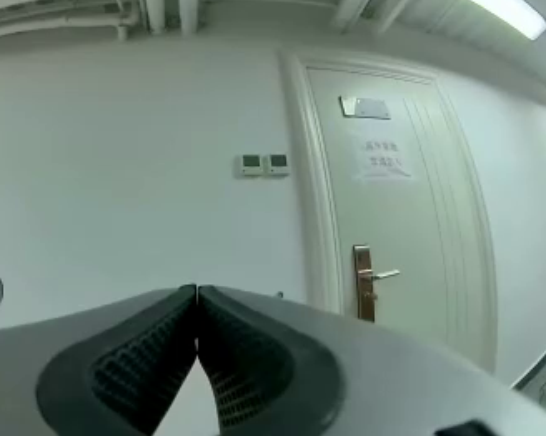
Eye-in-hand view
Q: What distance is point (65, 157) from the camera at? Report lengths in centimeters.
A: Approx. 76.0 centimeters.
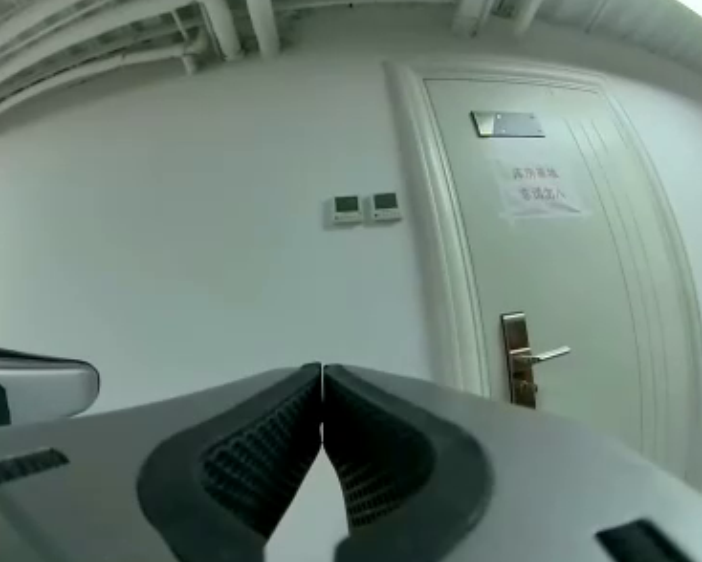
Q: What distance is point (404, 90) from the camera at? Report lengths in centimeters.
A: Approx. 90.6 centimeters.
